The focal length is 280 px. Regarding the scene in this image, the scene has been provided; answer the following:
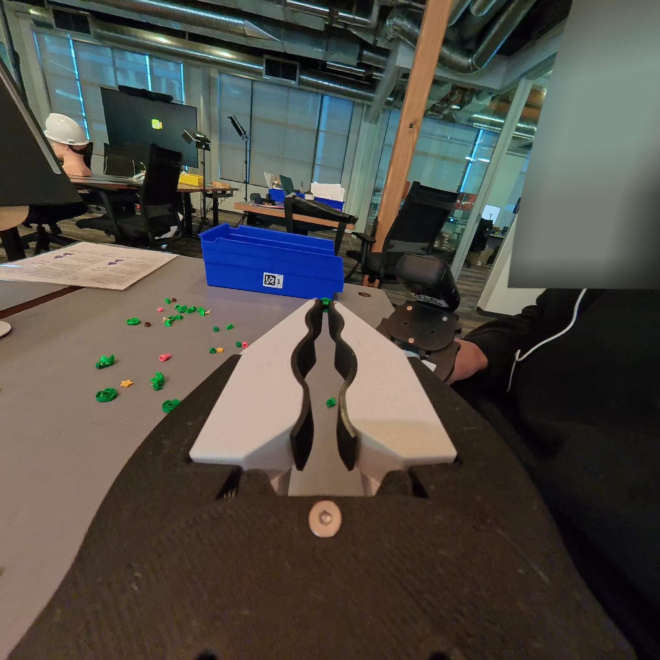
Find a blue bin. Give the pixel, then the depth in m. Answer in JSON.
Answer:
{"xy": [271, 261], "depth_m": 0.554}

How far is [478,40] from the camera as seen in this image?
306.0 centimetres

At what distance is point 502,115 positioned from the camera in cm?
407.9

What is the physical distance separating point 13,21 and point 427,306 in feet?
28.267

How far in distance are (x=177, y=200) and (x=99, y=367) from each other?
8.153ft

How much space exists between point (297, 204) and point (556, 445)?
5.623ft

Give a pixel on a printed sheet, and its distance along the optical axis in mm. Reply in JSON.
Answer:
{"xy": [86, 264], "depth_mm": 561}

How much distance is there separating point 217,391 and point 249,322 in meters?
0.396

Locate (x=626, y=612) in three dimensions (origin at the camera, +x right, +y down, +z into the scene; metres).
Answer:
(0.184, 0.175, 0.171)

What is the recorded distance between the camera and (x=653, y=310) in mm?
211

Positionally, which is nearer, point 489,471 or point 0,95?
point 489,471

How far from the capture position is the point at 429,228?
1.914 m

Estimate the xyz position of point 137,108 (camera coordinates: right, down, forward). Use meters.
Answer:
(-3.258, -3.740, 4.682)

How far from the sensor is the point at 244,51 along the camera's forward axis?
187.49 inches

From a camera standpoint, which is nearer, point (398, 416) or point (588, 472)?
point (398, 416)

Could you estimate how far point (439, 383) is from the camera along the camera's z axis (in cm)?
8.5

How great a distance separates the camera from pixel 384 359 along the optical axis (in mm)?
94

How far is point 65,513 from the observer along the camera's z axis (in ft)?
0.591

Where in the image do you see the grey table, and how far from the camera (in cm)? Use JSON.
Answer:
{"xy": [72, 447], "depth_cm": 22.0}

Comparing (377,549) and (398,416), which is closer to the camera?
(377,549)
